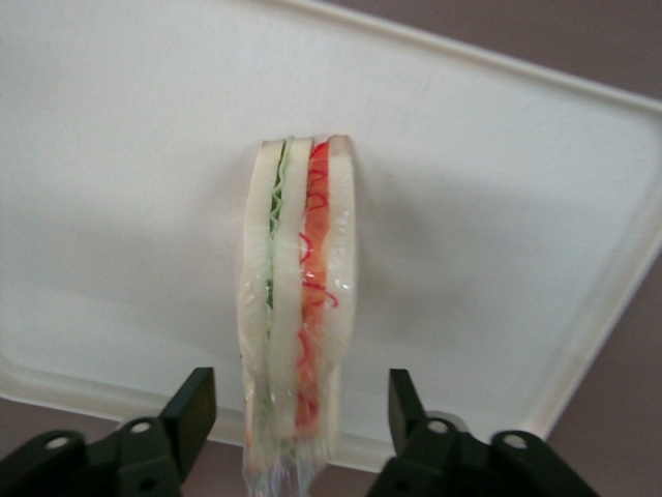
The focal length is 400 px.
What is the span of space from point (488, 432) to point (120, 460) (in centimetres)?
24.8

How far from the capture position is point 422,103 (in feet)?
0.65

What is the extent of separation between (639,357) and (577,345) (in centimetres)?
4.2

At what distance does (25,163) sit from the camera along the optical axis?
21.1cm

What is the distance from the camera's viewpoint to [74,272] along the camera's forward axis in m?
0.23

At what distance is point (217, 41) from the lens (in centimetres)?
18.9

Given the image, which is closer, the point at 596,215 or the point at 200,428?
the point at 200,428

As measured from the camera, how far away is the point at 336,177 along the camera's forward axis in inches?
7.51

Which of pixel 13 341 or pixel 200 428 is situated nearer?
pixel 200 428

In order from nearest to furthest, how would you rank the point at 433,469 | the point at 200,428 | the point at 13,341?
1. the point at 433,469
2. the point at 200,428
3. the point at 13,341

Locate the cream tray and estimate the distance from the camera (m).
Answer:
(124,207), 0.220 m

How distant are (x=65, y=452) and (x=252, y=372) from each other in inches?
2.64

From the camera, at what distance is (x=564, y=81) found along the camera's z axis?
193 mm

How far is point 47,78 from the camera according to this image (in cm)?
19.6

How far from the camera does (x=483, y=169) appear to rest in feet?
0.69

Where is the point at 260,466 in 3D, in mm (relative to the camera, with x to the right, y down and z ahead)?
(-29, 84, 158)

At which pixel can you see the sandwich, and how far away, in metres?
(298, 311), 0.164 metres

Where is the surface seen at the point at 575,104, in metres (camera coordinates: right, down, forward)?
(0.119, -0.074, 0.197)

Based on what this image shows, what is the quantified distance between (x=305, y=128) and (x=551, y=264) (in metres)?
0.16
